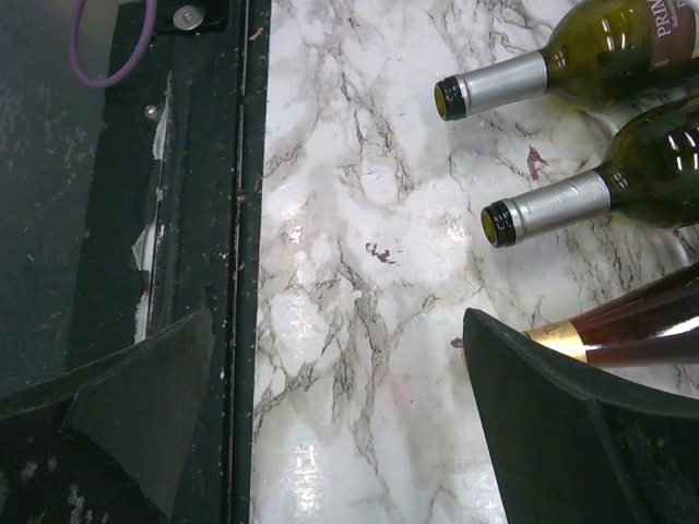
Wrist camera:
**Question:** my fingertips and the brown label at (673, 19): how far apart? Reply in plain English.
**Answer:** That's about 10.8 inches.

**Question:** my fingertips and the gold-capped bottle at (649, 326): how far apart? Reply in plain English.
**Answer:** That's about 7.1 inches.

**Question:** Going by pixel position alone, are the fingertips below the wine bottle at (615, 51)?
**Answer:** Yes.

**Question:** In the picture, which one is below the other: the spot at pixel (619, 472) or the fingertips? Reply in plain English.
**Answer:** In the picture, the spot at pixel (619, 472) is below the fingertips.

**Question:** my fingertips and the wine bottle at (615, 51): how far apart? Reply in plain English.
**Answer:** That's about 9.9 inches.

